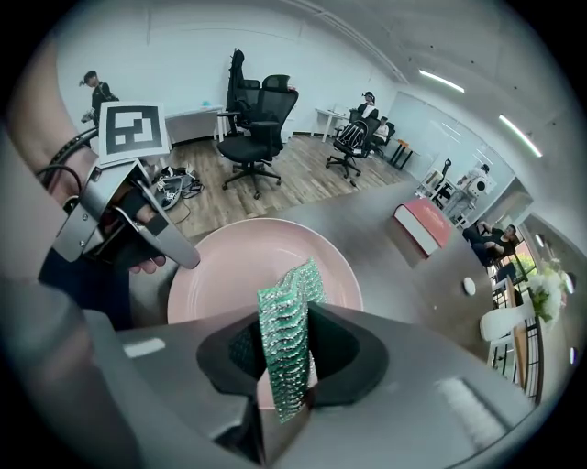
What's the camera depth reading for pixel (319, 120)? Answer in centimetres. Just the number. 285.3
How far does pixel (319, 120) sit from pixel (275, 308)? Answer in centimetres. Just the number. 410.4
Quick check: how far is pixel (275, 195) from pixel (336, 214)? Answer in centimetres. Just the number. 124.2
